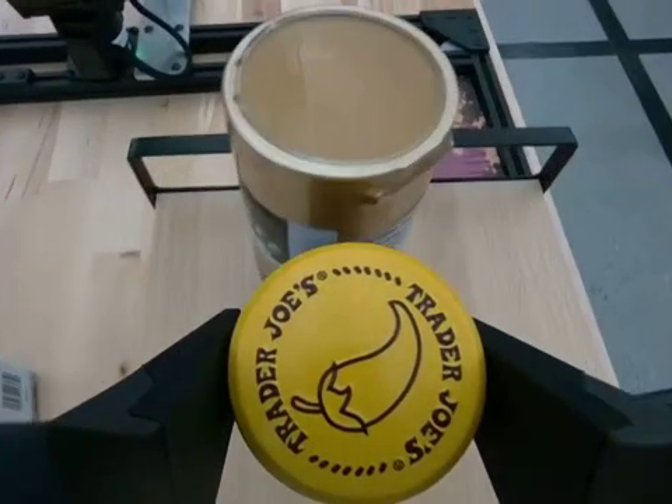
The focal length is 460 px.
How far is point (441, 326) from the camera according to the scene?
0.09 meters

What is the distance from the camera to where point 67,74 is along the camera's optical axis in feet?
1.39

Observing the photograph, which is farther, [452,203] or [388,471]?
[452,203]

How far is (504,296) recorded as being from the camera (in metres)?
0.21

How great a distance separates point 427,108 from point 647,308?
1.30 metres

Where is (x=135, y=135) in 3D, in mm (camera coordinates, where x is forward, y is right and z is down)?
(420, -191, -111)

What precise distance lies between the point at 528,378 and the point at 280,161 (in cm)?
6.5

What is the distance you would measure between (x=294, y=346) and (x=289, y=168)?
41 millimetres

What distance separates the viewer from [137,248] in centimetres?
36.9

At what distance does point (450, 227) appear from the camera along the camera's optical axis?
0.737ft

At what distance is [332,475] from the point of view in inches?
3.01

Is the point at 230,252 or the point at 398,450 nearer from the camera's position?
the point at 398,450

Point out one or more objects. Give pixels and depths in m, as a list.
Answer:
- yellow-lidded jar [356,371]: 0.080 m

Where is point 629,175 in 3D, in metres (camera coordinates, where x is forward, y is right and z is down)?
(1.341, 0.832, -0.217)

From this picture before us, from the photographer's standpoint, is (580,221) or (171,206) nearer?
(171,206)

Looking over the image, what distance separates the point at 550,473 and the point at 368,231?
6.8 centimetres

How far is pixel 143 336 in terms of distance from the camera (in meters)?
0.19

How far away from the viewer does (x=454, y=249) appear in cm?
22.0
